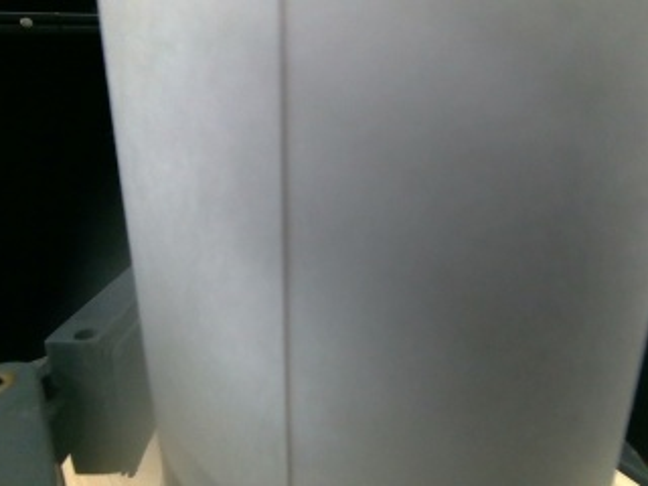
how far away is pixel (39, 284) from the camera in this shot
No need to be exact.
111 cm

From this vantage point, how far off is pixel (98, 27)? No need to be exact.
98 cm

How much more distant than pixel (420, 223) is pixel (106, 134)? No need to be exact.
103 cm

Based on this photo, what's the distance between pixel (422, 266) and pixel (98, 27)? No need to be exact.
117 cm

